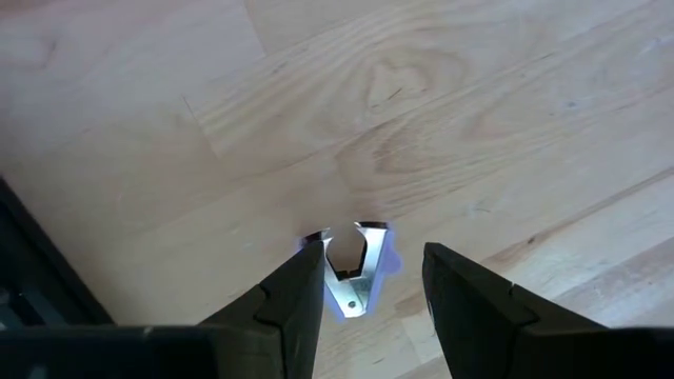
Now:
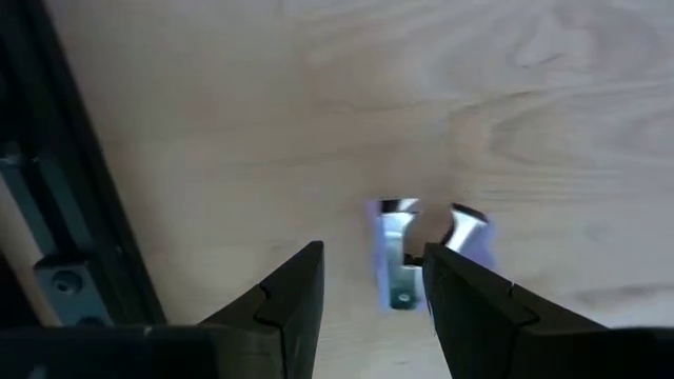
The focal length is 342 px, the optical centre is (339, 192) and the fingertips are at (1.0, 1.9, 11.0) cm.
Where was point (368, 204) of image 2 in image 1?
[295, 243]
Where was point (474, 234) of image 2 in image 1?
[384, 241]
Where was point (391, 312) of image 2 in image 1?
[346, 321]
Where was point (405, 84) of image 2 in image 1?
[294, 144]
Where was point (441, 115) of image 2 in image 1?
[329, 158]
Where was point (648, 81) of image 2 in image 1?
[469, 88]
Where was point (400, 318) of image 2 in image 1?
[356, 326]
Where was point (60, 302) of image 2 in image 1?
out of view
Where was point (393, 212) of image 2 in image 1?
[320, 240]
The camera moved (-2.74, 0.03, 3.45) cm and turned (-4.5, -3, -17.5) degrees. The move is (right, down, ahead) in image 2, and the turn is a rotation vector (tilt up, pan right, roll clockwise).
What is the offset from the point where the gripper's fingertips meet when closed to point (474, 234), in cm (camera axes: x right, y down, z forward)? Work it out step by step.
In image 1: (384, 241)
Lens distortion: small
With the camera's turn undone = (384, 241) rotated by (4.5, 3, 17.5) degrees = (389, 228)
Parallax in x = 389 − 474 = -85 px
Pixels from centre = 389 − 339 = 50 px
Depth = (focal length × move right − pixels from centre × move ahead) ÷ parallax = (342 × (-2.74) − 50 × 3.45) ÷ (-85) = (-937.08 − 172.5) ÷ (-85) = -1109.58 ÷ (-85) = 13.1 cm
Right of the camera = (x − centre x) × depth ÷ focal length = (474 − 339) × 13.1 ÷ 342 = 5.2 cm
Down from the camera = (y − centre y) × depth ÷ focal length = (234 − 192) × 13.1 ÷ 342 = 1.6 cm
From the fingertips = (right, down, depth) − fingertips = (5.2, 1.6, 13.1) − (1.0, 1.9, 11.0) = (4.2, -0.3, 2.1) cm
Would closing now pinch that exact spot? no
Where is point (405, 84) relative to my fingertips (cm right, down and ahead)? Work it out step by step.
In image 1: (294, 144)
Lens distortion: small
With the camera's turn undone = (294, 144) rotated by (4.5, 3, 17.5) degrees = (332, 108)
Parallax in x = 332 − 405 = -73 px
Pixels from centre = 332 − 339 = -7 px
Depth = (focal length × move right − pixels from centre × move ahead) ÷ parallax = (342 × (-2.74) − (-7) × 3.45) ÷ (-73) = (-937.08 − (-24.15)) ÷ (-73) = -912.93 ÷ (-73) = 12.5 cm
Right of the camera = (x − centre x) × depth ÷ focal length = (405 − 339) × 12.5 ÷ 342 = 2.4 cm
Down from the camera = (y − centre y) × depth ÷ focal length = (84 − 192) × 12.5 ÷ 342 = -3.9 cm
From the fingertips = (right, down, depth) − fingertips = (2.4, -3.9, 12.5) − (1.0, 1.9, 11.0) = (1.4, -5.8, 1.5) cm
Would closing now pinch that exact spot? no
